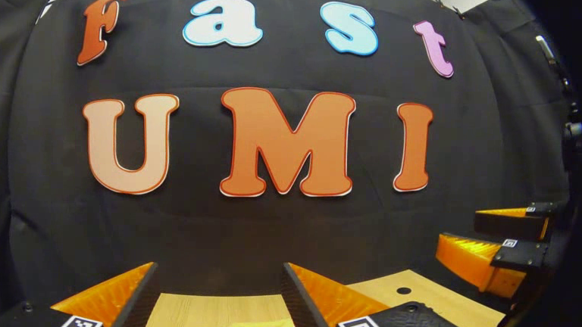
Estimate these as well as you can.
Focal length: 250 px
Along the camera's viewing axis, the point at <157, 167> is 23.8in out.
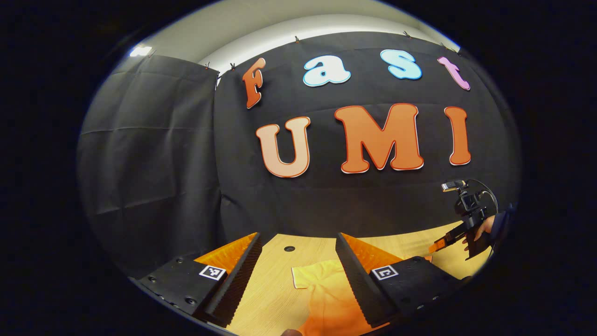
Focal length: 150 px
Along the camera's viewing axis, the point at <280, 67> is 27.0in out.
